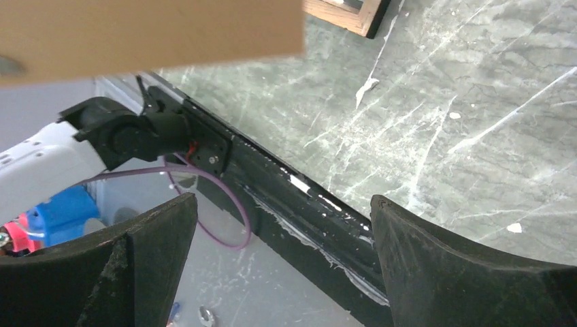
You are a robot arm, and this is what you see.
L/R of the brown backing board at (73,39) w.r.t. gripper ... left
